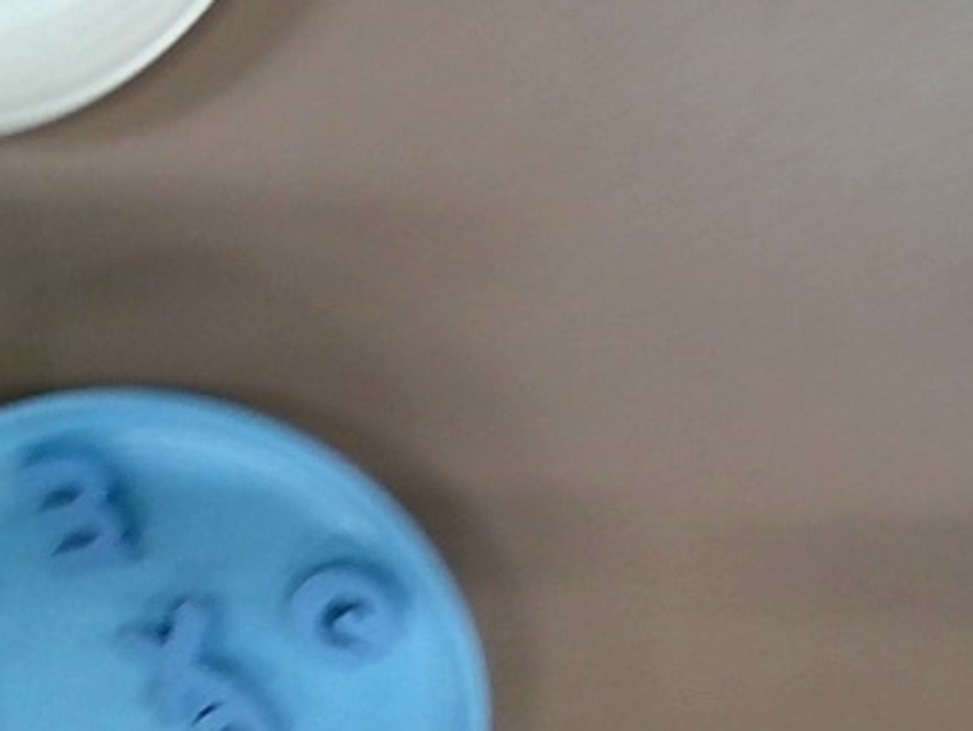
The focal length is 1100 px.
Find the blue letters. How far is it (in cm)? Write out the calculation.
Pixel: (201, 678)
Endpoints: (161, 716), (235, 675)
Size in pixels = √((235 − 161)² + (716 − 675)²) = 85 px
Real size ≈ 2.7 cm
Depth = focal length × real size ÷ size in pixels = 1100 × 2.7 ÷ 85 = 34.9 cm
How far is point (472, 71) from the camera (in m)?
0.30
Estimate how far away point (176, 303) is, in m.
0.31
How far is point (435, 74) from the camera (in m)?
0.30
